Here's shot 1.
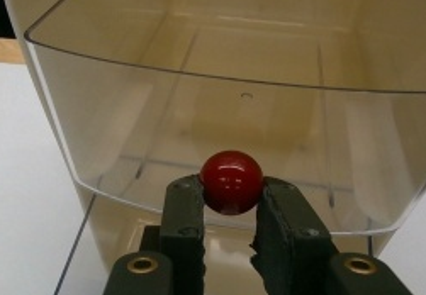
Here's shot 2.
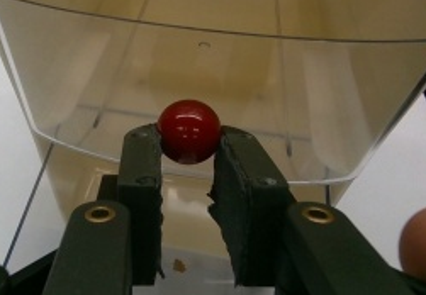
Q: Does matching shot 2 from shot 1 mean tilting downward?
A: yes
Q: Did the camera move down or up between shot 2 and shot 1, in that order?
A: up
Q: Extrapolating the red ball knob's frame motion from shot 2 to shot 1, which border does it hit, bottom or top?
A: bottom
